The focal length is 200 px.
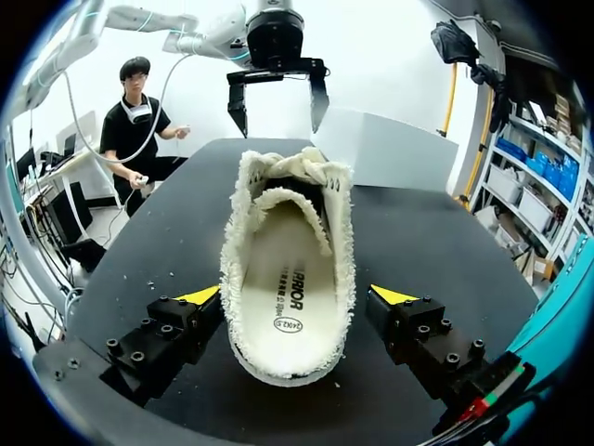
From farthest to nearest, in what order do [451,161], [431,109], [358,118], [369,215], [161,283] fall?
[431,109] > [451,161] > [358,118] > [369,215] > [161,283]

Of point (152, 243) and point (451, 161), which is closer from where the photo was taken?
point (152, 243)

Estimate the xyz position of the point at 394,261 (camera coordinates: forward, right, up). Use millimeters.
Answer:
(199, 109, -46)

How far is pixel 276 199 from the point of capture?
0.128 metres

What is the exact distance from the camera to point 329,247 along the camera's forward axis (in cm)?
13.4

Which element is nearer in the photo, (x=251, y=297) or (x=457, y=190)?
(x=251, y=297)

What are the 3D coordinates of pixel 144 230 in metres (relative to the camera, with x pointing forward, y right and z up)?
(0.199, -0.202, -0.014)

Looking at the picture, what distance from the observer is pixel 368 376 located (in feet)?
0.322

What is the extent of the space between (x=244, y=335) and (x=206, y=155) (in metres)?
0.492

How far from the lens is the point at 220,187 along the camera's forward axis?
12.20 inches

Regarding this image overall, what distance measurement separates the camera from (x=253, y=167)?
127 millimetres

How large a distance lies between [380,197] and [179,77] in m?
1.503

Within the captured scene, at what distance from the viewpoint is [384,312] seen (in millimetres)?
83

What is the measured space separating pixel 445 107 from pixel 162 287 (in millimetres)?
1951

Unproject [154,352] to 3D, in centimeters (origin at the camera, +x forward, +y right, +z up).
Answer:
(3.9, -4.6, -4.2)

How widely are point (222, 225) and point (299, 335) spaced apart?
6.81 inches

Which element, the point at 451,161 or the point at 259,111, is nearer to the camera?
the point at 451,161

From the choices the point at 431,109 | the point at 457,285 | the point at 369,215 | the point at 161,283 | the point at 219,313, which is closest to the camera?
the point at 219,313

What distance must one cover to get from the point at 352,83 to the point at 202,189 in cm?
132.6

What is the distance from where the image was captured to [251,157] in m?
0.121

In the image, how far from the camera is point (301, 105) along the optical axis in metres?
1.149

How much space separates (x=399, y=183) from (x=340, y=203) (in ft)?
1.050

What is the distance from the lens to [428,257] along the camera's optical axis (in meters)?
0.205
